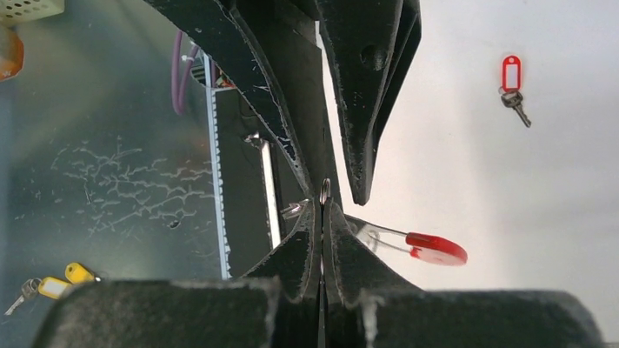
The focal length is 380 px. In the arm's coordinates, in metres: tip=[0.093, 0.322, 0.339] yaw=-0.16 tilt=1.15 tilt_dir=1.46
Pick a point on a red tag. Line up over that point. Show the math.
Red tag: at (511, 63)
Where the gripper would land: (356, 245)
Gap right in the image ≈ 0.207 m
Gap up in the image ≈ 0.227 m
Image right, in the arm's axes = (cos(yaw), sin(yaw)) = (cos(-0.16), sin(-0.16)) = (0.987, -0.159)
Image up, in the arm's axes = (-sin(yaw), cos(yaw)) = (0.159, 0.987)
Move = gap right × image right + gap up × image up = 0.207 × (0.987, -0.159) + 0.227 × (0.159, 0.987) = (0.240, 0.191) m
New position = tip + move = (0.093, 0.322) + (0.240, 0.191) = (0.333, 0.513) m
Length of the move = √(0.240² + 0.191²) = 0.307 m
Already lined up (within 0.02 m)? 0.307 ≥ 0.02, so no
